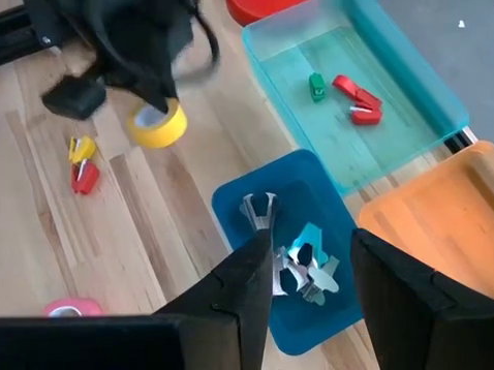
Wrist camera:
In this image, the orange tray at pixel (464,225) sits on the gripper's right.
The fingertips would draw even with the blue bin at pixel (242,199) after a forward move of 27.2cm.
The left/right displacement of the blue bin at pixel (242,199) relative to the tool tip is 6.1cm to the left.
Measured along the approach axis, the fingertips are short of the orange tray at pixel (464,225) by 27.4cm.
